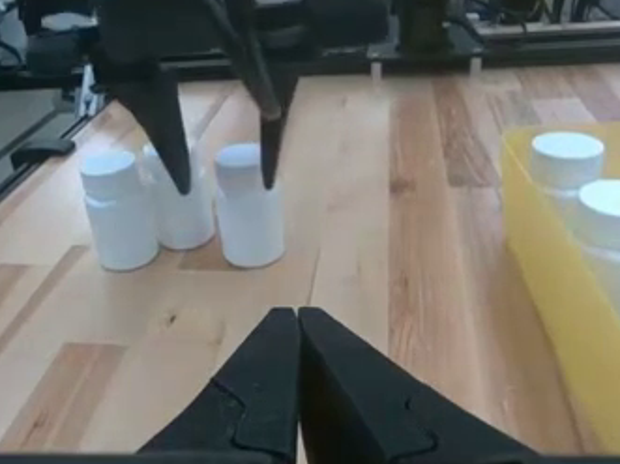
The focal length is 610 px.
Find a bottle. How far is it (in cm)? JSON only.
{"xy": [120, 216], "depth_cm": 38.0}
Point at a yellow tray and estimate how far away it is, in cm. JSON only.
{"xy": [613, 384], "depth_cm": 22.3}
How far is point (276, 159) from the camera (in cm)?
32.7
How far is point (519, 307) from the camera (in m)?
0.33
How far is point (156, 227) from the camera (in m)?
0.41
